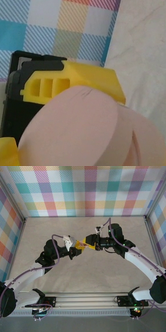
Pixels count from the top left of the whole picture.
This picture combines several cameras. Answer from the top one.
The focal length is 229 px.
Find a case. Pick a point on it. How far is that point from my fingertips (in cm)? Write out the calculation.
Where the fingertips would meet: pixel (91, 148), depth ≈ 9.3 cm
Case: pixel (79, 155), depth ≈ 7.1 cm
Ahead = object depth - fingertip depth = 7.1 - 9.3 = -2.2 cm
Right of the fingertips ≈ -0.4 cm
Down from the fingertips ≈ -0.6 cm
Straight-line distance = √(ahead² + right² + down²) = √((-2.2)² + (-0.4)² + (-0.6)²) = 2.3 cm
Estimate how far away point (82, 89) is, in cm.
9.3
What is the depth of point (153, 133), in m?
0.09
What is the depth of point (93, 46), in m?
0.75
